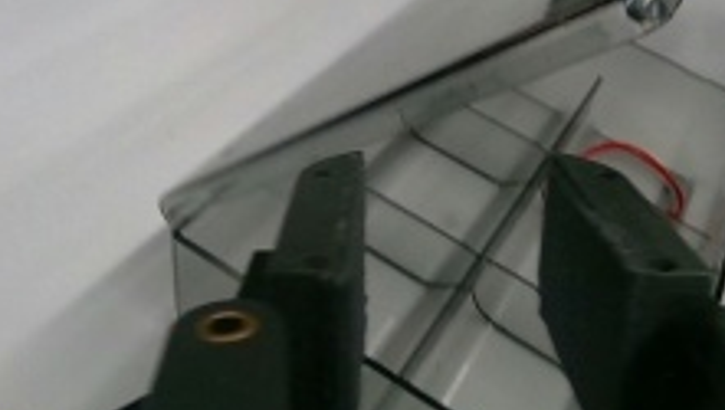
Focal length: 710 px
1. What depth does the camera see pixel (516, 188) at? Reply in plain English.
From the lens, pixel (516, 188) is about 10.5 inches away.
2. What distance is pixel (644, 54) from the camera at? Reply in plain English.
In this image, the depth of pixel (644, 54) is roughly 10.5 inches.
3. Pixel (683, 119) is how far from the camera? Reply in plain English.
The depth of pixel (683, 119) is 10.7 inches.
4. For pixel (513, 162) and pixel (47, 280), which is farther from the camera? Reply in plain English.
Comparing how far pixel (513, 162) and pixel (47, 280) are from the camera, the farther is pixel (513, 162).
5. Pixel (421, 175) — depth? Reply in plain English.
The estimated depth of pixel (421, 175) from the camera is 10.4 inches.
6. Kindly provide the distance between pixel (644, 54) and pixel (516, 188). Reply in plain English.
Measured point to point, pixel (644, 54) and pixel (516, 188) are 2.9 inches apart.
